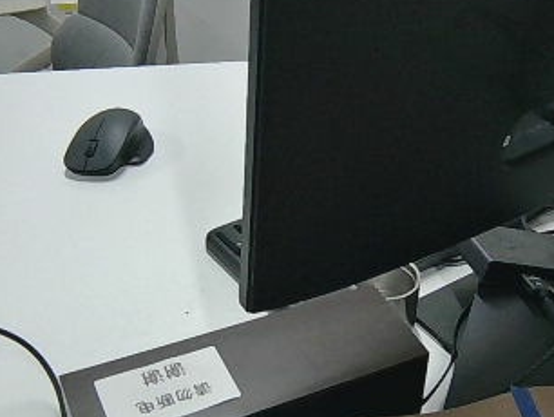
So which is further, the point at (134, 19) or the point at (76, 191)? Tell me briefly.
It would be the point at (134, 19).
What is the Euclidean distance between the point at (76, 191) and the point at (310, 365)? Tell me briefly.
Estimated: 38.0 cm.
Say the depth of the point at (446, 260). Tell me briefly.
73.4 cm.
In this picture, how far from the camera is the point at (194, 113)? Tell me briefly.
About 96.2 cm.
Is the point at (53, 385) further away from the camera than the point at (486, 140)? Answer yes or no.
yes
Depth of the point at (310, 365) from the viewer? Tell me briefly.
It's roughly 54.2 cm from the lens.
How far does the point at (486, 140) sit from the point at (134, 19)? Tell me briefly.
They're about 85.2 cm apart.
